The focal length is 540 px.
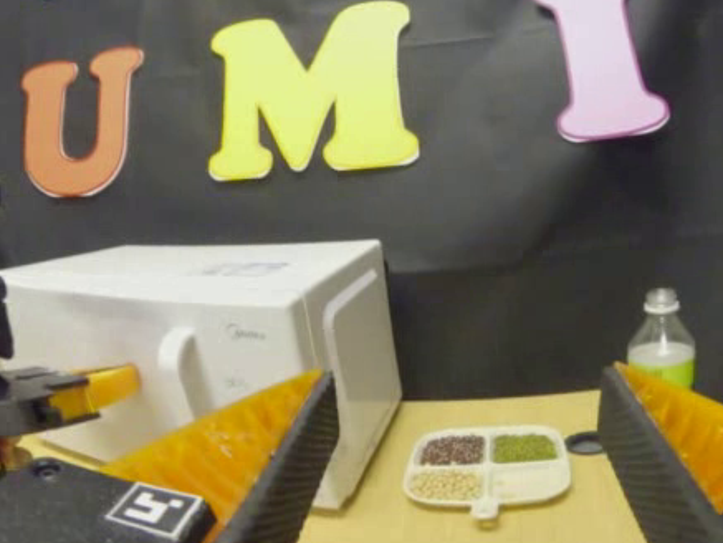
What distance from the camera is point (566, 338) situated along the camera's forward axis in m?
0.737

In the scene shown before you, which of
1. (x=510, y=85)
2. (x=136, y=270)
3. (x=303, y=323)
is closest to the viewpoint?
(x=303, y=323)

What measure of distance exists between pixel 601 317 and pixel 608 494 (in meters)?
0.366

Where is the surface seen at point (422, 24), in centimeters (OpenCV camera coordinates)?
(8.6, -42.9, 73.1)

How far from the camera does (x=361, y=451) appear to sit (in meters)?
0.523

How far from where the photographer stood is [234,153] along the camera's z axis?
0.847 meters

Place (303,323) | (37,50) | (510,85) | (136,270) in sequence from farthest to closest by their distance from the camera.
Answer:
(37,50) > (510,85) > (136,270) > (303,323)

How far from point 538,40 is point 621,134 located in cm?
20.4

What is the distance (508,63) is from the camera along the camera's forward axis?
698 mm

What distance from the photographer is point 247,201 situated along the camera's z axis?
2.795 ft

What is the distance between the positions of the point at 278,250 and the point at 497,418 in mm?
356

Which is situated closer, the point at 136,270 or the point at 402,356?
the point at 136,270

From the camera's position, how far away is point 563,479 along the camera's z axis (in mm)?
448

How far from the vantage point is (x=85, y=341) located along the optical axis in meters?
0.464

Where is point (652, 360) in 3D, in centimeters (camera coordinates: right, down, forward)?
(24.2, 9.8, 40.4)

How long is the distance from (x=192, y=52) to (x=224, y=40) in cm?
6.6

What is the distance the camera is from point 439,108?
742 mm

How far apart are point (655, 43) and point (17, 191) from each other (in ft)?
3.891

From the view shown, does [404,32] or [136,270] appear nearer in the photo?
[136,270]

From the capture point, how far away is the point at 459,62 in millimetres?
722

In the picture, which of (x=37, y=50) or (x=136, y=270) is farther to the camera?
(x=37, y=50)

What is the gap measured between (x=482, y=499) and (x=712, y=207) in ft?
1.857

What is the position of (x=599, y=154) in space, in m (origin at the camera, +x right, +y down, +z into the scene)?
(0.337, -0.180, 0.679)
